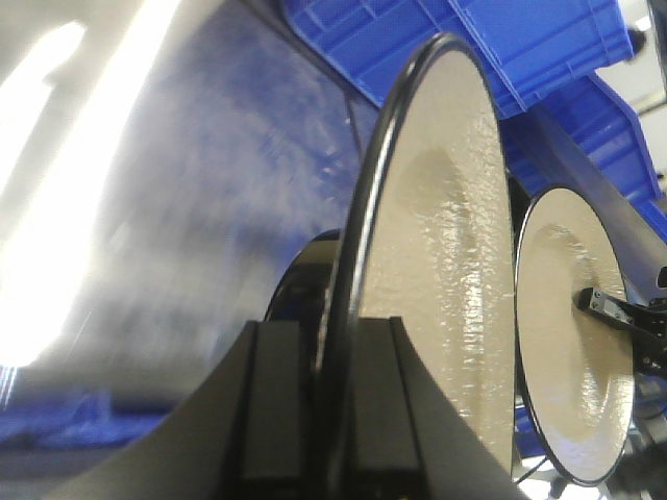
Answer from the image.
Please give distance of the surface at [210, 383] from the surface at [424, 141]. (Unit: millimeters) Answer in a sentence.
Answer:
A straight line from the surface at [210, 383] to the surface at [424, 141] would be 118 millimeters long.
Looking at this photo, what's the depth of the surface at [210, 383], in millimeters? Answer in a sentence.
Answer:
The surface at [210, 383] is at a depth of 89 millimeters.
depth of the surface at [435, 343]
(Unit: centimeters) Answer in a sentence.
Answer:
The depth of the surface at [435, 343] is 20.8 centimeters.
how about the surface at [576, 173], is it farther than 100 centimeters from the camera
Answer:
no
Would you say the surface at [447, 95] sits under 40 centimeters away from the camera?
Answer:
yes
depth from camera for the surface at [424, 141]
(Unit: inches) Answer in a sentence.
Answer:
The distance between the lens and the surface at [424, 141] is 7.0 inches.
